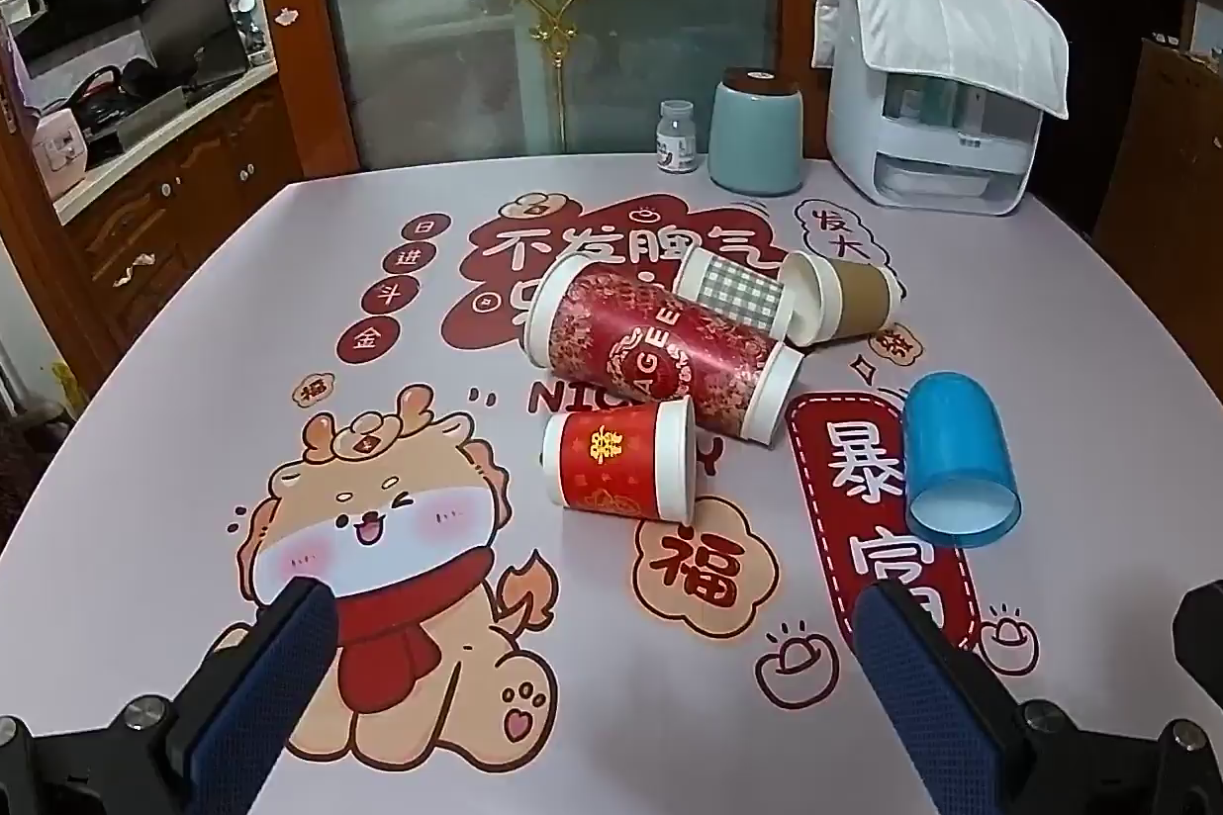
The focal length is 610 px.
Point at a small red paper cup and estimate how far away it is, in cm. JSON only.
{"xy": [619, 459], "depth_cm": 31.3}
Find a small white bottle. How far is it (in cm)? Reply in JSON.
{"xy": [676, 135], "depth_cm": 68.1}
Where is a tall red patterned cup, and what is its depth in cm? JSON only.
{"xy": [664, 355], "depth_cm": 36.4}
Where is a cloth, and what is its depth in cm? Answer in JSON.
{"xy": [945, 32], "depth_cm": 46.7}
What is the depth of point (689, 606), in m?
0.31
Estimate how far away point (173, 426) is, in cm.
43.0
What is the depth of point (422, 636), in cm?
30.2
